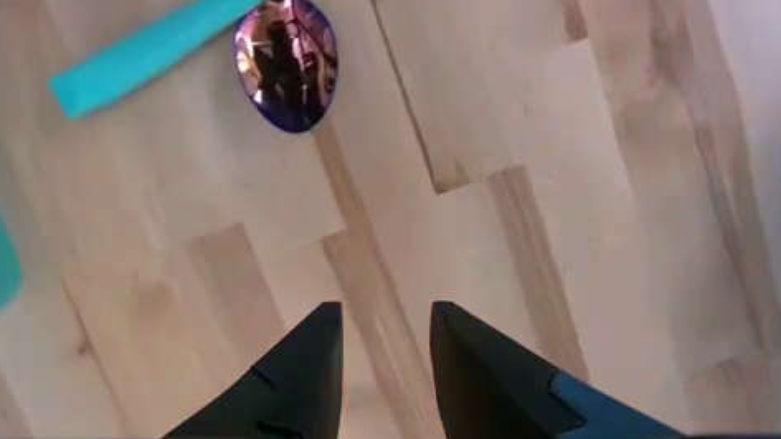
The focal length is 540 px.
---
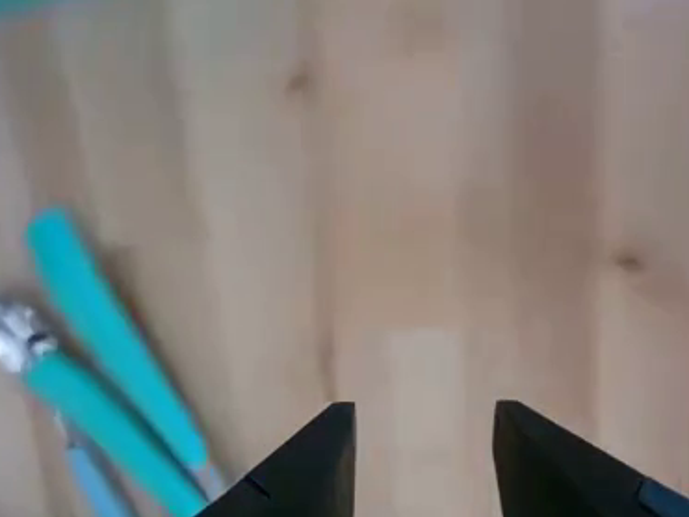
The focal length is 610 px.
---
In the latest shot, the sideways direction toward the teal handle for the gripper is left.
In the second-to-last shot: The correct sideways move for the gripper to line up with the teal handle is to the left.
